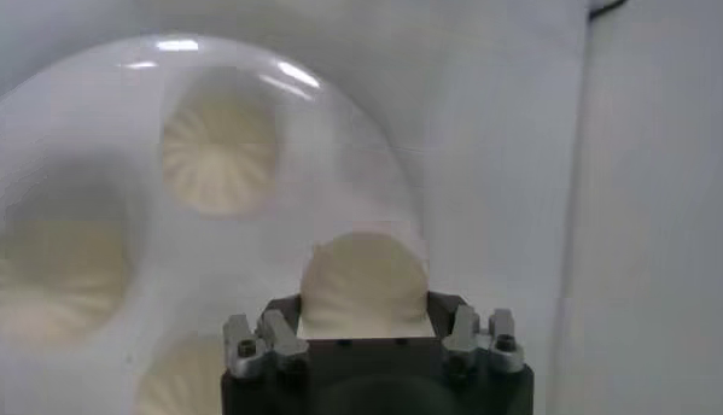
Depth-wise, which is further back, the spot at pixel column 517, row 384 or the spot at pixel column 62, row 132? Farther: the spot at pixel column 62, row 132
As seen in the photo, which lies farther from the camera: the spot at pixel column 116, row 153 or the spot at pixel column 343, row 268? Probably the spot at pixel column 116, row 153.
Which of the spot at pixel column 511, row 97 and the spot at pixel column 671, row 133 is the camera farther from? The spot at pixel column 671, row 133 is the farther one.
depth from camera for the spot at pixel column 423, row 74
(Unit: mm) Close to 345 mm.
